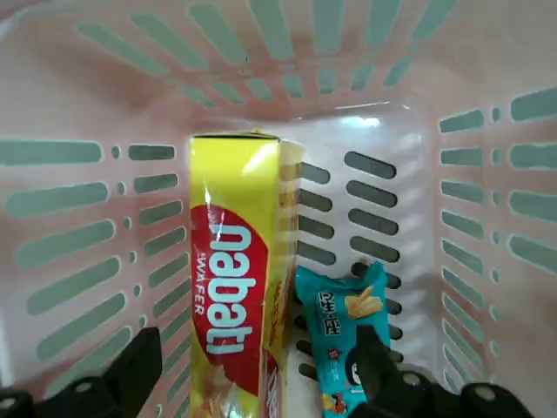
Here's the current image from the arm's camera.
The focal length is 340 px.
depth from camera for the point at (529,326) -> Roughly 0.125 m.
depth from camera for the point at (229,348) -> Roughly 0.138 m.
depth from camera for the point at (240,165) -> Roughly 0.130 m.
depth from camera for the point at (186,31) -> Roughly 0.100 m.
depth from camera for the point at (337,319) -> Roughly 0.192 m.
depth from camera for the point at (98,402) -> Roughly 0.091 m.
